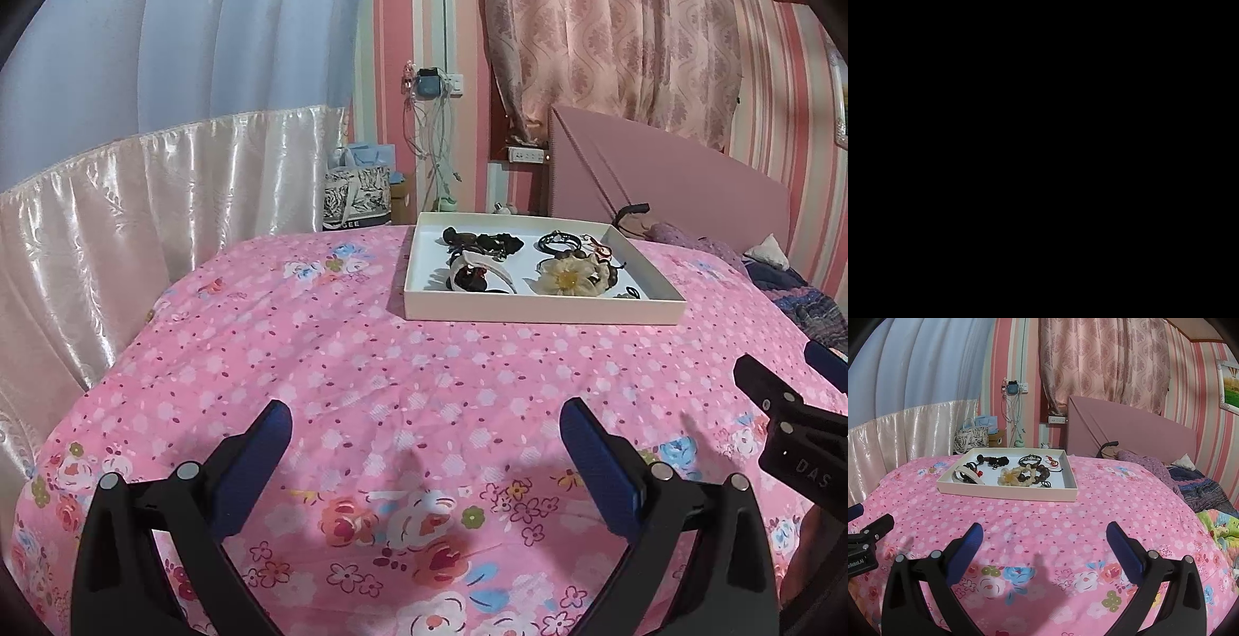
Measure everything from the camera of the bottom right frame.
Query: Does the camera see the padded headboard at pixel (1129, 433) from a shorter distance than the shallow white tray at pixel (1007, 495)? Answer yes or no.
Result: No
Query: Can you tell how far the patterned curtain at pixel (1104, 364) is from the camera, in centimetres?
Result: 97.5cm
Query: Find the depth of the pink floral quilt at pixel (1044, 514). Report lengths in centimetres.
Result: 28.1cm
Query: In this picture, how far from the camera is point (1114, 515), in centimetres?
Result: 27.3cm
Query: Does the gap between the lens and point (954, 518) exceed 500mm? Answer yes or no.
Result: No
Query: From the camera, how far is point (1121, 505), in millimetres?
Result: 299mm
